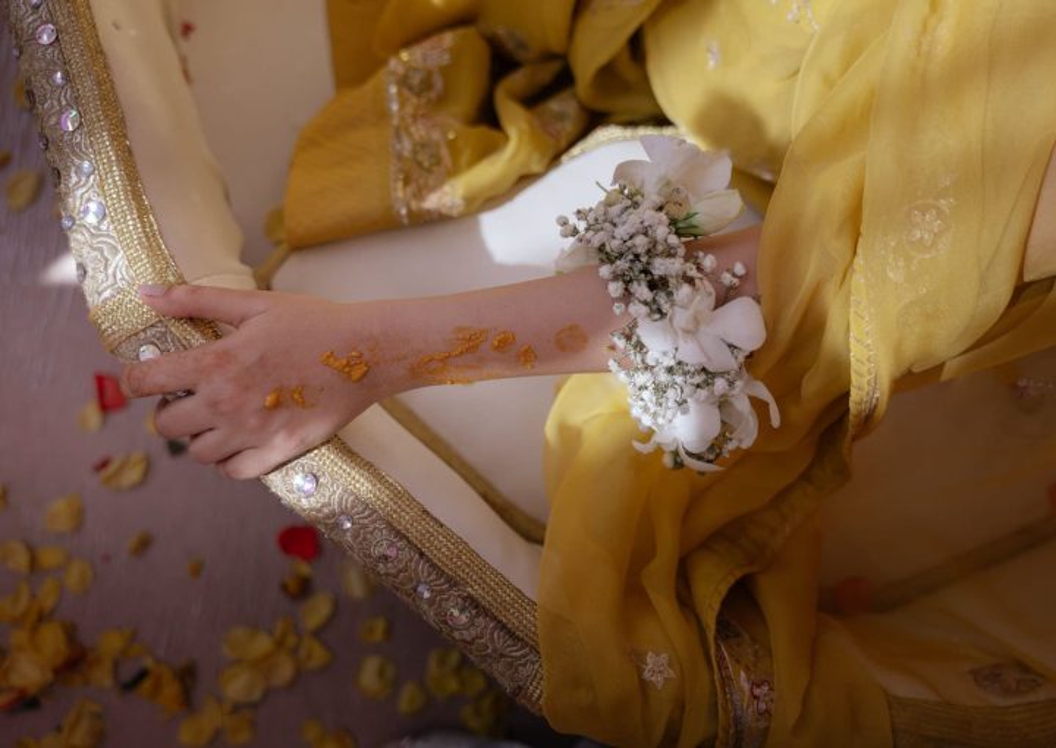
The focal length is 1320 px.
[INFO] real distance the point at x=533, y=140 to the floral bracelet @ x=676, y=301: 9.6 inches
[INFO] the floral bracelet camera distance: 28.0 inches
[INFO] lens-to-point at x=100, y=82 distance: 31.7 inches
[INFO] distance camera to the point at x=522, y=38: 36.3 inches
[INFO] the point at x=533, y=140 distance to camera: 35.7 inches
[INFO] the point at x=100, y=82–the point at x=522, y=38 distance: 11.4 inches
